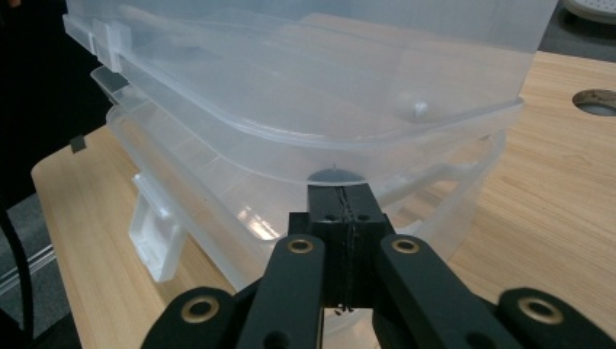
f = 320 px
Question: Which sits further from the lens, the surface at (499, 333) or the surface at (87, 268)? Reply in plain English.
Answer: Depth comparison of the surface at (87, 268) and the surface at (499, 333): the farther is the surface at (87, 268).

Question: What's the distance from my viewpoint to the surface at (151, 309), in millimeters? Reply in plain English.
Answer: The surface at (151, 309) appears at a camera distance of 267 mm.

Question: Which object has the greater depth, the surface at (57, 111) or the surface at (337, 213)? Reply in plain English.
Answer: Of the surface at (57, 111) and the surface at (337, 213), the one farther from the camera is the surface at (57, 111).

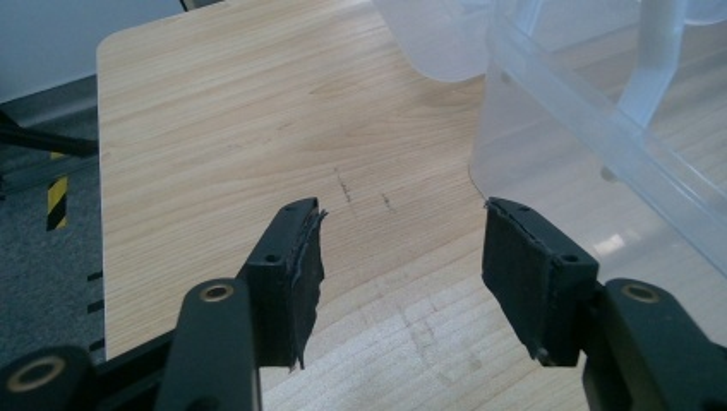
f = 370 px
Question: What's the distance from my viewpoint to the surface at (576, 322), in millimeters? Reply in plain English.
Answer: The surface at (576, 322) appears at a camera distance of 73 mm.

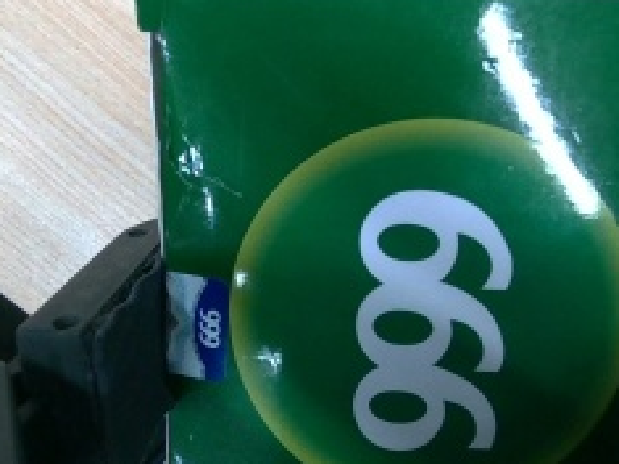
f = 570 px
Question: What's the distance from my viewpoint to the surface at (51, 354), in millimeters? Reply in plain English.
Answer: The surface at (51, 354) appears at a camera distance of 68 mm.

